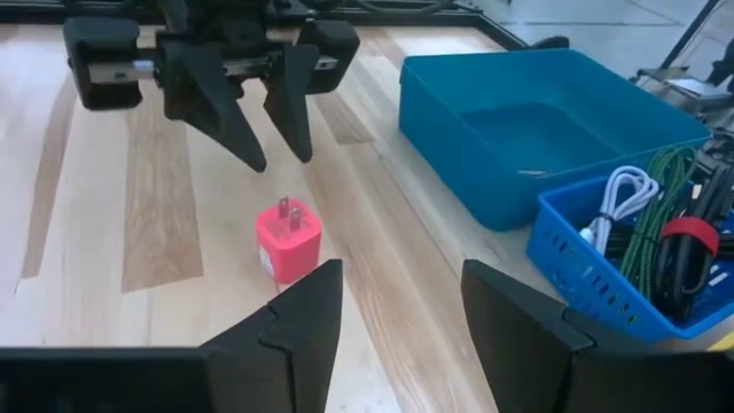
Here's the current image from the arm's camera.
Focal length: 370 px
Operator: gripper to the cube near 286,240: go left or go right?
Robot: left
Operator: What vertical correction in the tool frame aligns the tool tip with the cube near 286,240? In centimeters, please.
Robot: 3.9 centimeters down
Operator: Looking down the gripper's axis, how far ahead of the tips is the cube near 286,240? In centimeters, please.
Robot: 10.5 centimeters
